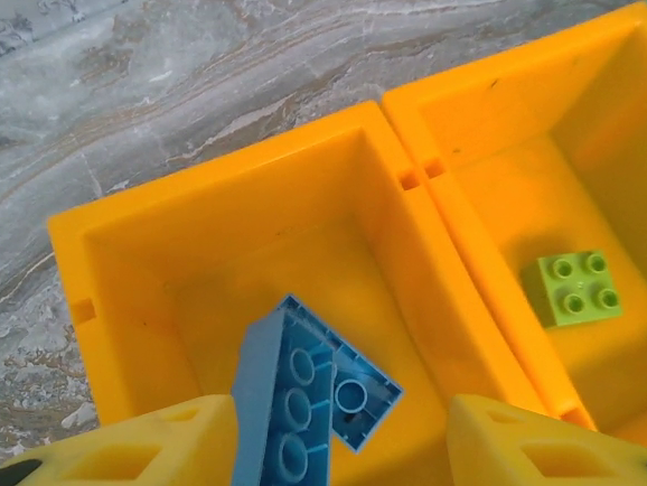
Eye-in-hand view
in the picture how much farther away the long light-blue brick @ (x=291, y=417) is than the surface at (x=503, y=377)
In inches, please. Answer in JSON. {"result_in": 1.1}
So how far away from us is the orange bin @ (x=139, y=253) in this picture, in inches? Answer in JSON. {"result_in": 6.5}
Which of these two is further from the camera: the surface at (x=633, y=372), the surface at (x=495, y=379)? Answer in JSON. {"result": "surface at (x=633, y=372)"}
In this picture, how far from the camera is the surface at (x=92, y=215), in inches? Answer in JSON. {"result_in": 5.7}
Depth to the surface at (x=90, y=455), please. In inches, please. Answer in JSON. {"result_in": 2.6}
